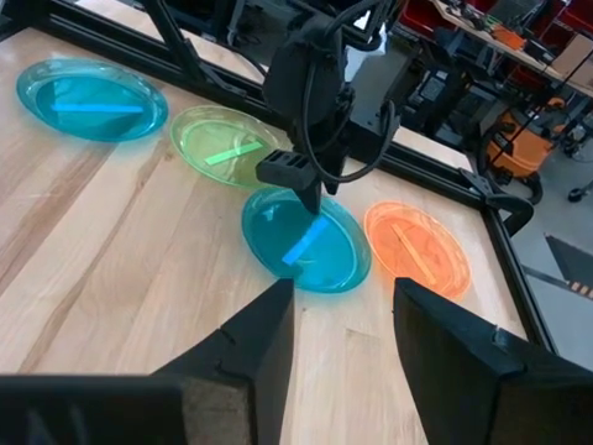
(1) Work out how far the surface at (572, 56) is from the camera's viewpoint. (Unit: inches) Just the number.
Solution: 97.5
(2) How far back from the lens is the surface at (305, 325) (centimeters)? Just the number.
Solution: 37.5
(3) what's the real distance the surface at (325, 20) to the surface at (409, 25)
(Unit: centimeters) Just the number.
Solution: 367.3
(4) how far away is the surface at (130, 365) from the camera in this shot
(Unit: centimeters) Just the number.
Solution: 29.3
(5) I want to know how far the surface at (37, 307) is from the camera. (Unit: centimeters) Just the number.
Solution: 29.5
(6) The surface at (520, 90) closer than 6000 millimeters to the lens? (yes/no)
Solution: yes
